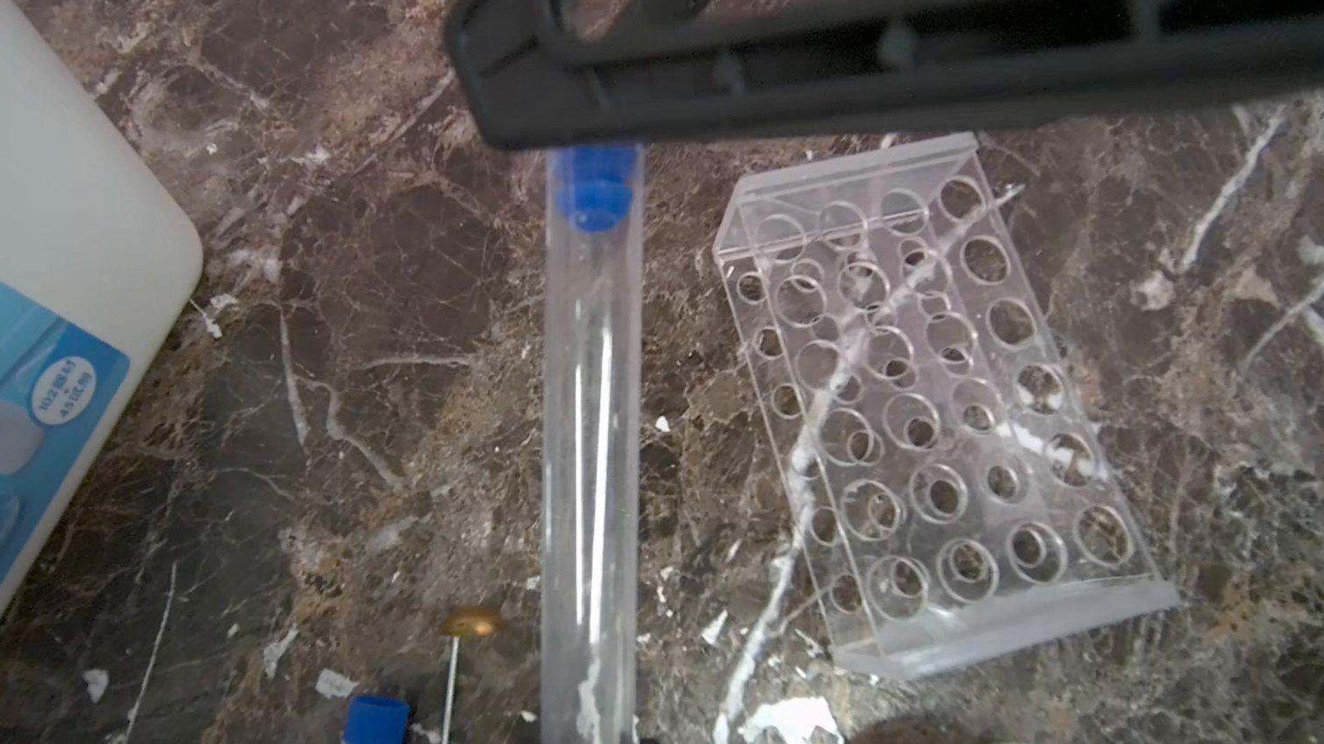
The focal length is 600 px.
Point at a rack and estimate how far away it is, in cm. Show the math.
Location: (935, 417)
Edges: (773, 447), (1063, 360)
Apparent span = sqrt((1063 - 773)^2 + (447 - 360)^2) = 303 px
Real span: about 10.4 cm
Distance = focal length * real span / apparent span = 600 * 10.4 / 303 = 20.6 cm
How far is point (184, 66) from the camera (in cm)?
22.5
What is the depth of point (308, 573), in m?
0.18
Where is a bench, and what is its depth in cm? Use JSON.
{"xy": [355, 317], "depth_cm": 20.0}
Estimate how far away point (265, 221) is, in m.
0.21
